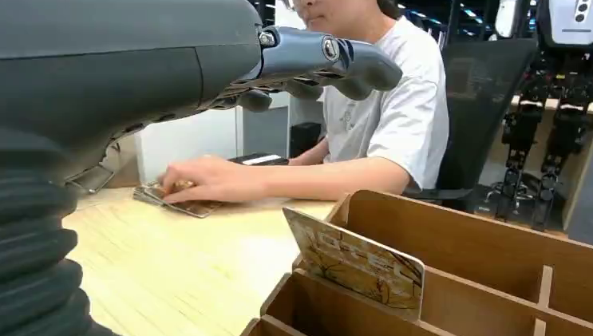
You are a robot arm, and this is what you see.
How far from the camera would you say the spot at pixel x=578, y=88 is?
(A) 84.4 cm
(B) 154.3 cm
(B) 154.3 cm
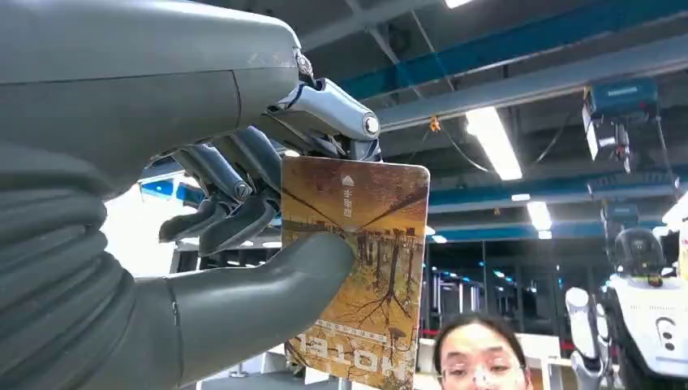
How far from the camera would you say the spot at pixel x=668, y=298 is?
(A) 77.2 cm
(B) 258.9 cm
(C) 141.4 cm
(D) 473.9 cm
(C) 141.4 cm
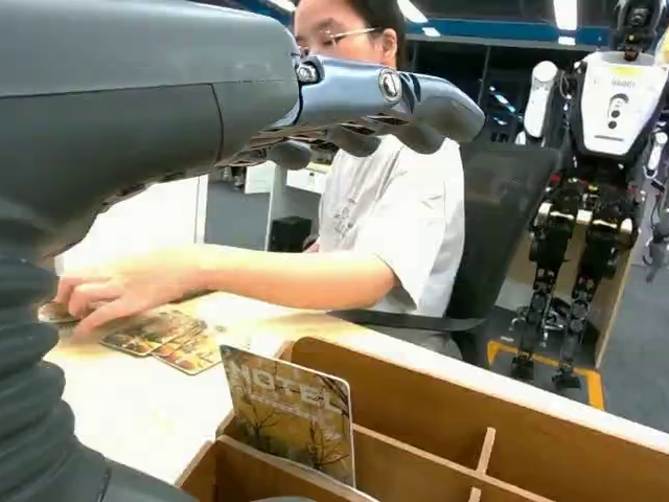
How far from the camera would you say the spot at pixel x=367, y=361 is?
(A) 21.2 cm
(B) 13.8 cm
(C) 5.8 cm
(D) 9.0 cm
(A) 21.2 cm
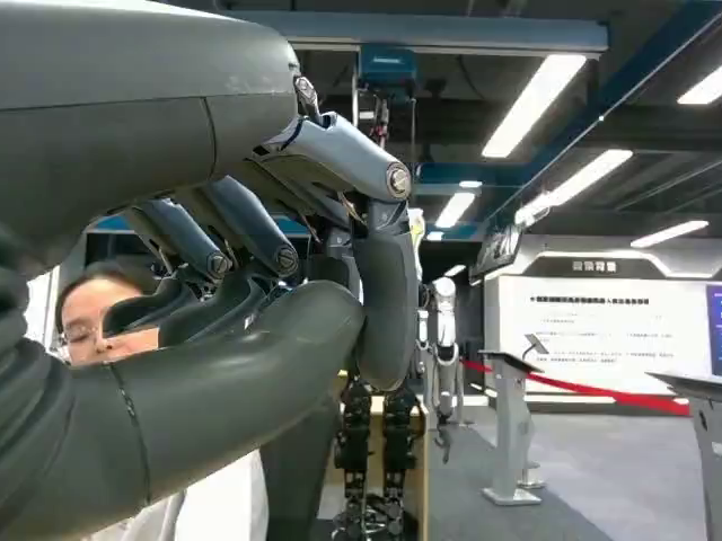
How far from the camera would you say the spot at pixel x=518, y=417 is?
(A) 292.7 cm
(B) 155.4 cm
(A) 292.7 cm
